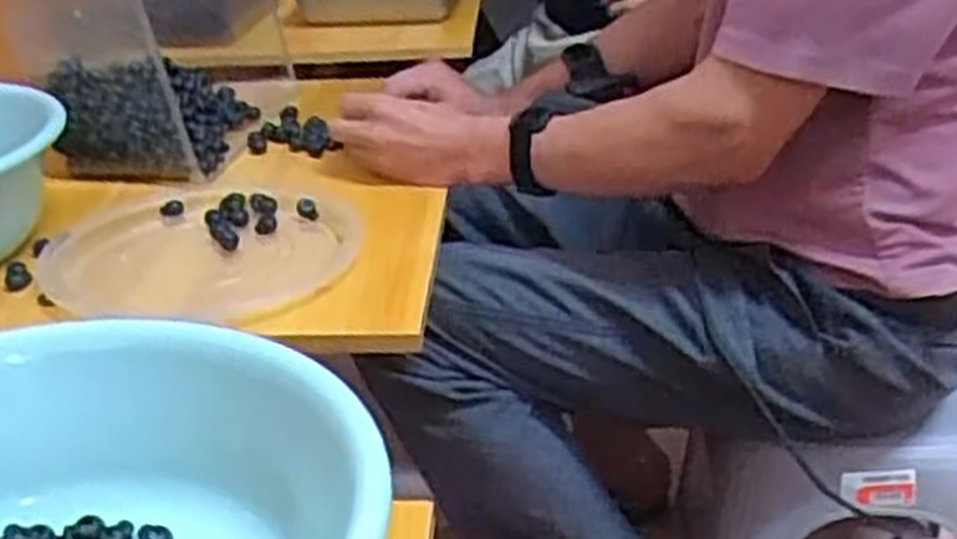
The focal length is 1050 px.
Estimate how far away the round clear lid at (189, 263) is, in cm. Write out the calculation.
Edge pixels: (38, 257), (357, 255)
Physical size ≈ 25.7 cm
Size in the image = √((357 - 38)² + (257 - 255)²) = 319 px
Distance from the camera = focal length × physical size / size in the image = 1050 × 25.7 / 319 = 84.6 cm
